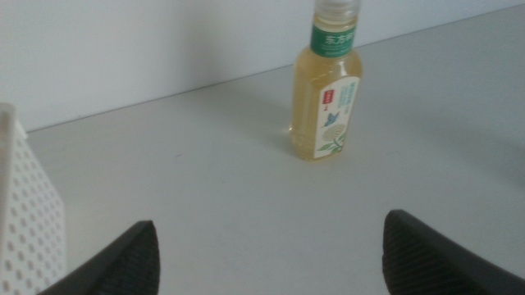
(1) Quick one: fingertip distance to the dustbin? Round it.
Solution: 26 cm
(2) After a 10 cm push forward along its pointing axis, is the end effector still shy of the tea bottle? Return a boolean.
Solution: True
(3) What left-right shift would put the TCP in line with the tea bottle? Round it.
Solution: 6 cm to the right
